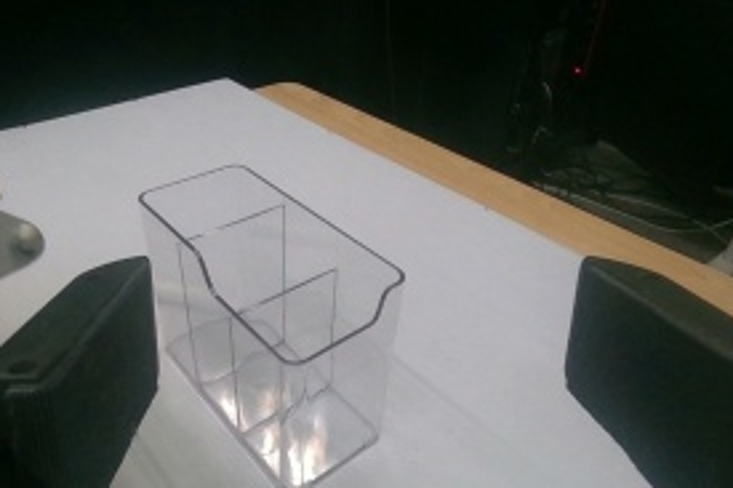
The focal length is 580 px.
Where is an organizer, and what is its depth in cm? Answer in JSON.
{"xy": [257, 252], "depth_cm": 29.5}
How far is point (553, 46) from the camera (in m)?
1.873
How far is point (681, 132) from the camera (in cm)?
174.0
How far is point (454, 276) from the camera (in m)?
0.403
